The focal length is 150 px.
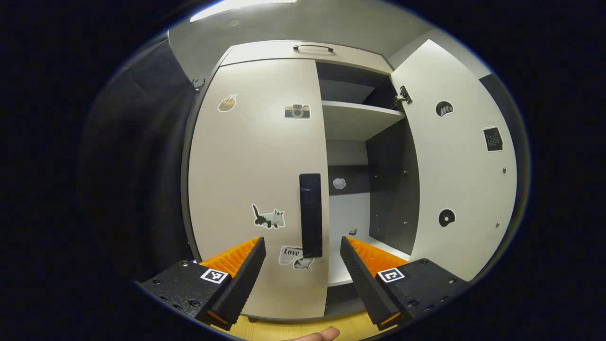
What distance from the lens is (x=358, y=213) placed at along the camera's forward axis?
1.801ft

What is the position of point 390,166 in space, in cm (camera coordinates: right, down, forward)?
(26.8, -2.2, 40.9)

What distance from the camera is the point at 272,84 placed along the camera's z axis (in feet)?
0.839

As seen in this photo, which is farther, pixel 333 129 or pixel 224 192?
pixel 333 129

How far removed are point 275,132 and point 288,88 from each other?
117mm

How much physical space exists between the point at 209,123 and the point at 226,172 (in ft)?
0.381

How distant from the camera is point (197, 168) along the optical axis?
0.222 m

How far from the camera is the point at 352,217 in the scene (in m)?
0.546

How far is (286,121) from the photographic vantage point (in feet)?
0.815

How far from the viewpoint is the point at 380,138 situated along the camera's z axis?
1.468 feet

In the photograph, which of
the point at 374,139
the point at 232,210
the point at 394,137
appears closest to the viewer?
the point at 232,210

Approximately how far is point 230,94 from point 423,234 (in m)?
0.542

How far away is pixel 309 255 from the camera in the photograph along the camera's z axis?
198mm

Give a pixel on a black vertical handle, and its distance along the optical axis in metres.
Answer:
(311, 214), 0.204 metres

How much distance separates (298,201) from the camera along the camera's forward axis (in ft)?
0.778

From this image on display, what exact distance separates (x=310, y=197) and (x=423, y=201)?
0.269m

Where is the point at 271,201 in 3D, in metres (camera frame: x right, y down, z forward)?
(-0.050, 0.051, 0.233)

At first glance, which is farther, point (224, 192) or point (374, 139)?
point (374, 139)
